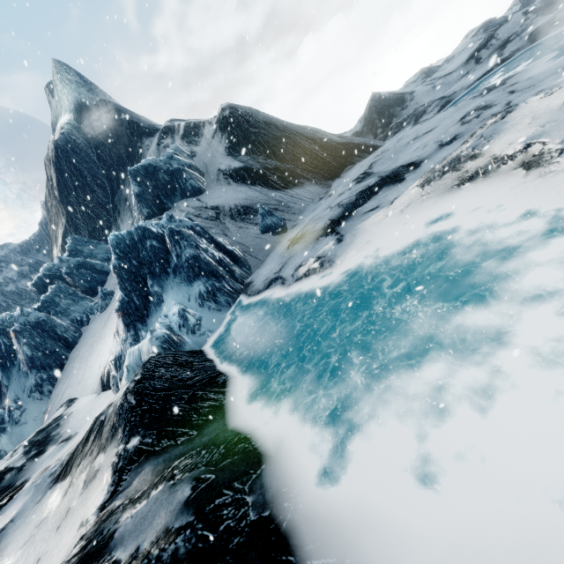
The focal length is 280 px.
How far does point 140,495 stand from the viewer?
4141mm

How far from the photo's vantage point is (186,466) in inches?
167

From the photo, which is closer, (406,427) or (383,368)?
(406,427)

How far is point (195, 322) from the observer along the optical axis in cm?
1113

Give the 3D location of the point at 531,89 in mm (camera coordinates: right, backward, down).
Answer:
(8043, -9078, -6199)

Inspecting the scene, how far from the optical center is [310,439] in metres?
3.94

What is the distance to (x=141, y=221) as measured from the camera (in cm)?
1683

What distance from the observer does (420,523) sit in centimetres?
248

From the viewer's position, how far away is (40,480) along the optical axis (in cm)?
772

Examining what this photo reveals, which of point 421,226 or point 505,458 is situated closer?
point 505,458

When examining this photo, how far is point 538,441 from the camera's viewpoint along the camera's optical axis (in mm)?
2457

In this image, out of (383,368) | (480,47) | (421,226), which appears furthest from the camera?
(480,47)

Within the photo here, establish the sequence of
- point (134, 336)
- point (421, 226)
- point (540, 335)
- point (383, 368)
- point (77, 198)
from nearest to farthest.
point (540, 335)
point (383, 368)
point (421, 226)
point (134, 336)
point (77, 198)

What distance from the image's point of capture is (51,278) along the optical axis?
26.0 metres

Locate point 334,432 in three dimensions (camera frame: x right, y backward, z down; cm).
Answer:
(72, -385, 205)

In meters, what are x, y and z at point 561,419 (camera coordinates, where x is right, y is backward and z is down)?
(2.45, -2.47, 1.21)

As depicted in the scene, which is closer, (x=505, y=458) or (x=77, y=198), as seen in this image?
(x=505, y=458)

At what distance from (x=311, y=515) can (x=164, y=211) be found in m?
21.2

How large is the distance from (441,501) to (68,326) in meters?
25.4

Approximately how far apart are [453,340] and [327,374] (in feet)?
6.82

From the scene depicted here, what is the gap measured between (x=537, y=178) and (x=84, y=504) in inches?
388

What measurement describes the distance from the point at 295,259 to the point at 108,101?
38.8 metres

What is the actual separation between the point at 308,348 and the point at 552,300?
13.0ft
